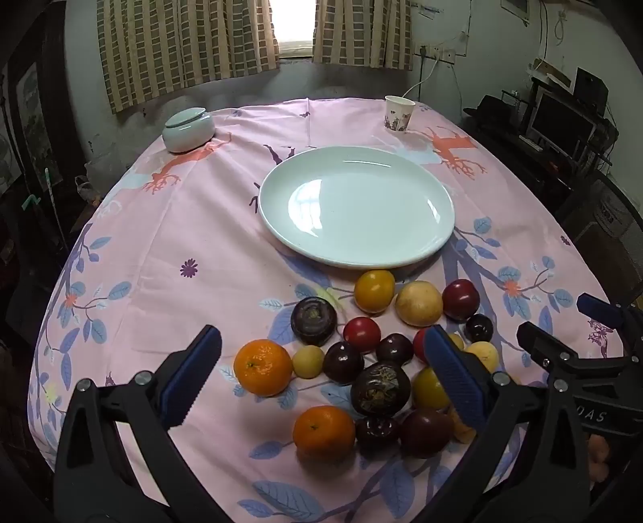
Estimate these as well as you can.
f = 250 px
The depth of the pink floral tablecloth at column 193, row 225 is 31.5 cm.
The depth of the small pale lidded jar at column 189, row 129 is 45.8 cm.
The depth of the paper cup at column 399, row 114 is 47.0 cm.
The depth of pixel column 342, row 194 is 34.1 cm.
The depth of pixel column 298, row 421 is 14.5 cm.
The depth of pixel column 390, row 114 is 48.2 cm.
